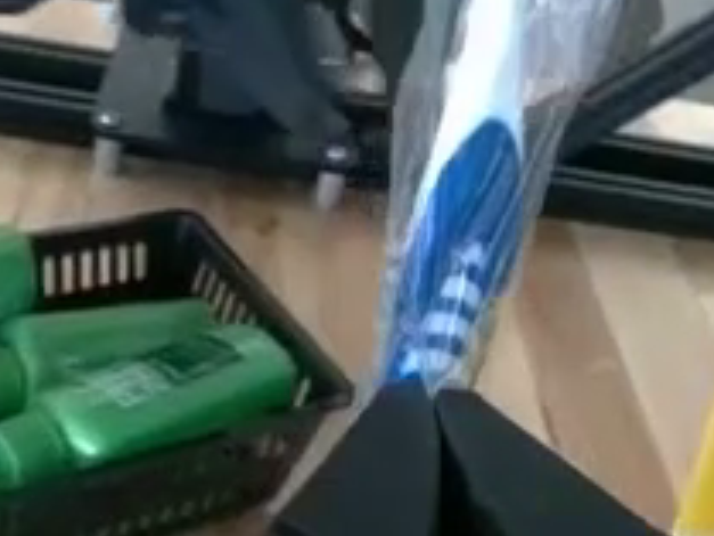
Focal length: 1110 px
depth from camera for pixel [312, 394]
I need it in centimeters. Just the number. 34.4
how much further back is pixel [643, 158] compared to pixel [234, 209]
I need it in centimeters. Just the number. 8.7
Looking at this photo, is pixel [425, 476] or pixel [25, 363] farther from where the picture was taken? pixel [25, 363]
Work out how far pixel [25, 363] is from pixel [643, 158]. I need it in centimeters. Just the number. 38.4
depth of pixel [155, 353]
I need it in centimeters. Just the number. 33.5
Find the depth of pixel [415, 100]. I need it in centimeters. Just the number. 13.3
